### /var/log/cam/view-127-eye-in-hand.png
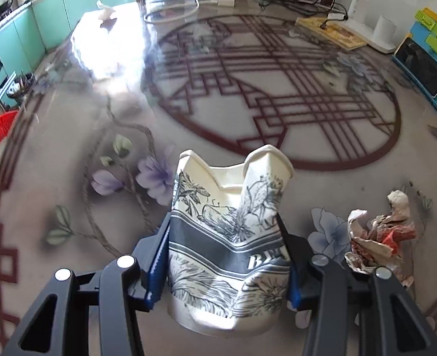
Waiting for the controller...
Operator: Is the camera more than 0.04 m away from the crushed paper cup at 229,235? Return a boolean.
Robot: true
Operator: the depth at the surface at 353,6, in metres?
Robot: 0.407 m
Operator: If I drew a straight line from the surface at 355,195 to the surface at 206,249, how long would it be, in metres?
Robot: 0.175 m
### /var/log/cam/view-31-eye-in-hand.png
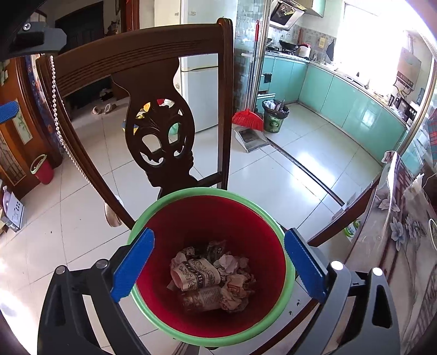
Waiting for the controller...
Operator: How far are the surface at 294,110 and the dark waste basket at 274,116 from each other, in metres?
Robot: 0.913 m
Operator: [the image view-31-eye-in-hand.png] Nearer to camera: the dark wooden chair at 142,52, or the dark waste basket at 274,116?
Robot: the dark wooden chair
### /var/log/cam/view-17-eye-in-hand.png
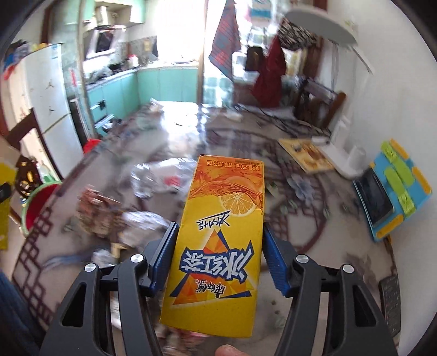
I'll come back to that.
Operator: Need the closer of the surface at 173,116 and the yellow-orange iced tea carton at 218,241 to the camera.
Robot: the yellow-orange iced tea carton at 218,241
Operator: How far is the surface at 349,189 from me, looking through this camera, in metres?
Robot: 0.370 m
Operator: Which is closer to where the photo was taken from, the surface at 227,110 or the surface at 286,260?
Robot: the surface at 286,260
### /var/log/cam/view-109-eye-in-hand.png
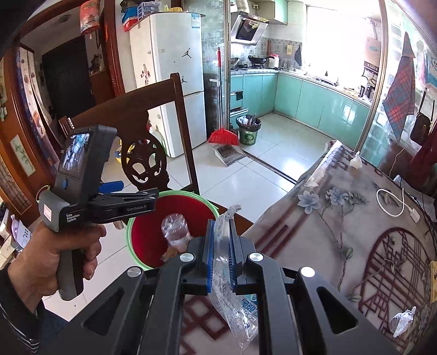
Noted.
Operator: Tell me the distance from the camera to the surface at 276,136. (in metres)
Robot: 2.012 m
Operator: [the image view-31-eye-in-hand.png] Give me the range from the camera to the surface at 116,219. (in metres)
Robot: 0.374 m
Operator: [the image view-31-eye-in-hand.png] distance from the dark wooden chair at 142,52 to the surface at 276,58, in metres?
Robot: 1.826 m
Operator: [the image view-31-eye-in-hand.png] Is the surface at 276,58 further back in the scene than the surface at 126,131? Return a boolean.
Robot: true
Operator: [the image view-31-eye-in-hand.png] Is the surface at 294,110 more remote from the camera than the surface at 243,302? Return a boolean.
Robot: true
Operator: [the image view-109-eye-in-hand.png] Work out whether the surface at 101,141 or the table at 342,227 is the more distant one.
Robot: the table at 342,227
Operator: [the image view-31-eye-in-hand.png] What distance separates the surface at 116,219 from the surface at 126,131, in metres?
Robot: 0.232 m
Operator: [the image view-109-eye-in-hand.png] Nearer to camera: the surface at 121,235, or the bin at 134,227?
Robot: the bin at 134,227
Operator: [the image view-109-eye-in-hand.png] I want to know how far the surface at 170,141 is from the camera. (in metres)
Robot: 1.563 m
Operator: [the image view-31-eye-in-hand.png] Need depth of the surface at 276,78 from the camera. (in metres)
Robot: 1.633 m
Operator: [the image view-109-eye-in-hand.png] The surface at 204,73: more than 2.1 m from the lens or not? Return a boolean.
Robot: false
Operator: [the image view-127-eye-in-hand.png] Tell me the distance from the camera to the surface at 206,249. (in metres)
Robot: 0.087 m
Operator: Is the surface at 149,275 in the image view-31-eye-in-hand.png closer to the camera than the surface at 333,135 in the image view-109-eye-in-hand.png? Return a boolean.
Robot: true
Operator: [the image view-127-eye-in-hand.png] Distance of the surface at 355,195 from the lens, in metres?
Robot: 0.192 m
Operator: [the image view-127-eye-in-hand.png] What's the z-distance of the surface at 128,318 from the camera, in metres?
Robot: 0.052 m
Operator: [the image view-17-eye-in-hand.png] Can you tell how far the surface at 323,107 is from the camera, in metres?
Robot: 0.683 m
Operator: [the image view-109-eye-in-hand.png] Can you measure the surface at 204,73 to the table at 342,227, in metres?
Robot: 1.760 m
